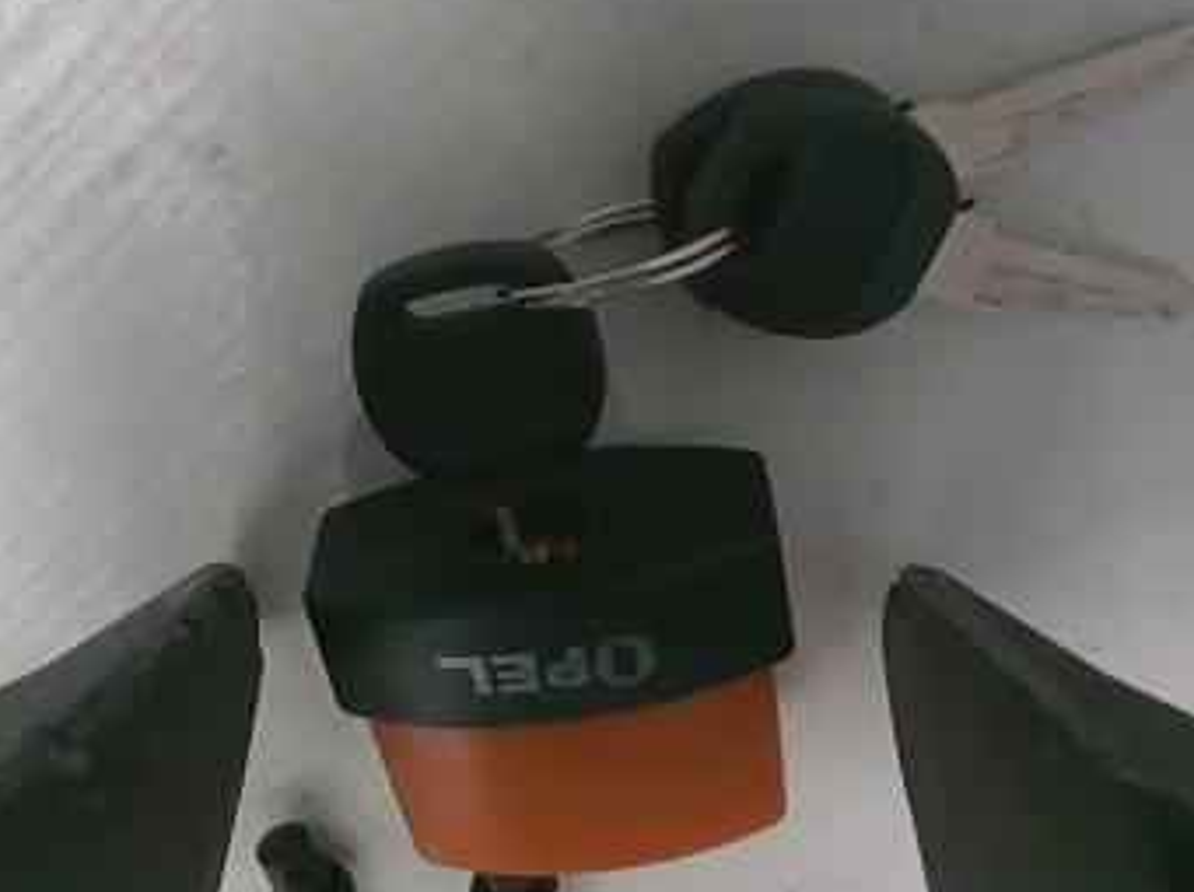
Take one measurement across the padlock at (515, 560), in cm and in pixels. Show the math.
Actual span ~ 4.4 cm
Opposite edges: (310, 586), (776, 528)
Span in pixels = sqrt((776 - 310)**2 + (586 - 528)**2) = 470 px
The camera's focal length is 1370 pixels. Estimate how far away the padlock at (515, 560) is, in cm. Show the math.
Distance from the camera = focal length * actual span / span in pixels = 1370 * 4.4 / 470 = 12.8 cm
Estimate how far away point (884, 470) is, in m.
0.145
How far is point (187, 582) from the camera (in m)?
0.137
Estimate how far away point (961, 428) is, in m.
0.142
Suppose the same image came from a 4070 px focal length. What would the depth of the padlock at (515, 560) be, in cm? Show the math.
Distance from the camera = focal length * actual span / span in pixels = 4070 * 4.4 / 470 = 38.1 cm
